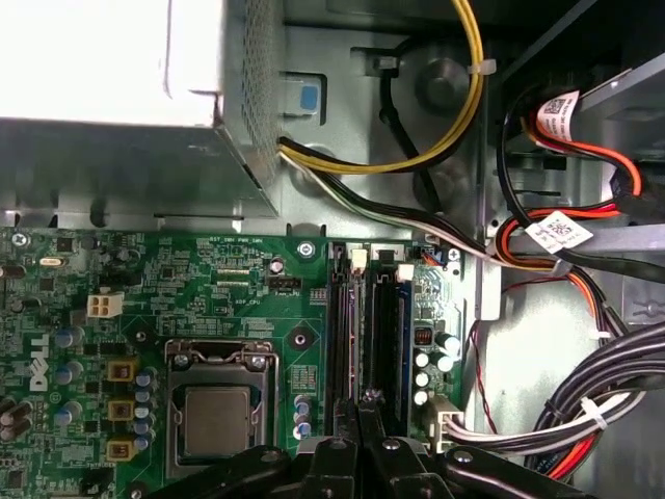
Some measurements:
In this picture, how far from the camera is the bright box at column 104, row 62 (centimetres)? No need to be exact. 6
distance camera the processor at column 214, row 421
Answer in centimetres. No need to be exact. 19
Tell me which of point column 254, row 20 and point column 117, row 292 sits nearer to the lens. point column 254, row 20
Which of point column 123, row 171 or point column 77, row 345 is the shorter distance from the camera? point column 123, row 171
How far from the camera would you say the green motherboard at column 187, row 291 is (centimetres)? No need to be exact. 20
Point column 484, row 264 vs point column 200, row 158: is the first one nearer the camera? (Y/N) N
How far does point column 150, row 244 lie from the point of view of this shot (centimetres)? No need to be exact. 19
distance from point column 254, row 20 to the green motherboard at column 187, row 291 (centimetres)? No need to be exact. 14
